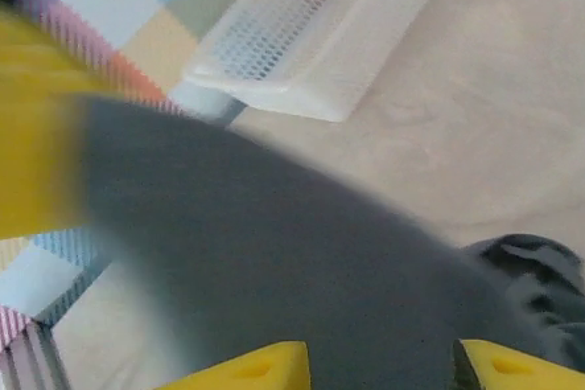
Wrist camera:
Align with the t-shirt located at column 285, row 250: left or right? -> Looks like left.
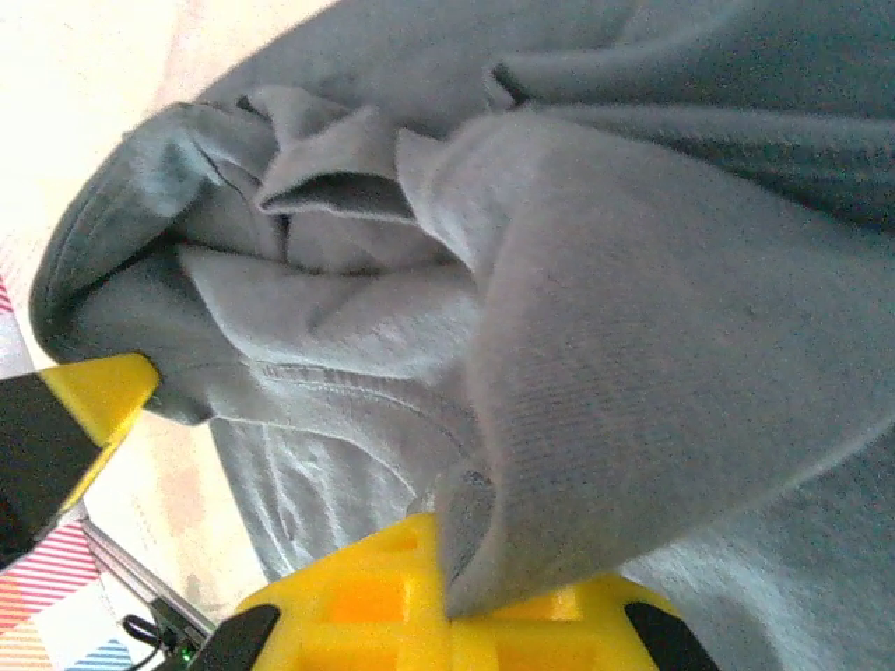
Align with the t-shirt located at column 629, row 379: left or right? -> Looks like right.
